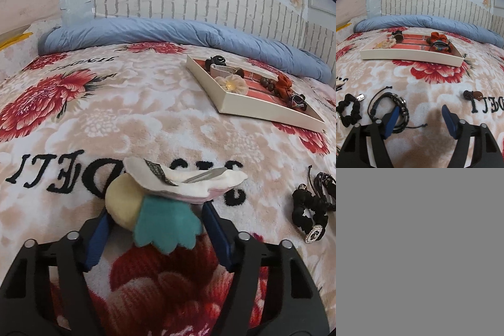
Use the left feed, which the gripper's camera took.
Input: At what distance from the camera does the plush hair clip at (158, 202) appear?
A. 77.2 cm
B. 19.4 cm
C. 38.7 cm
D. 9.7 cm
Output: D
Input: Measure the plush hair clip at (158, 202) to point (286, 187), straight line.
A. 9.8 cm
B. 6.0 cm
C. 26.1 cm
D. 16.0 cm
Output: D
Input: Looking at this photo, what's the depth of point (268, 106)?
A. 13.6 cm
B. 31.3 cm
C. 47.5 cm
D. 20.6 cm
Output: D
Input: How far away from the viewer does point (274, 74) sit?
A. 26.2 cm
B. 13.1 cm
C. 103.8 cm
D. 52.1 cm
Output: D
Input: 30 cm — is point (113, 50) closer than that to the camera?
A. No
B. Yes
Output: A
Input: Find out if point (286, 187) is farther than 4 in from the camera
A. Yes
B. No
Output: A
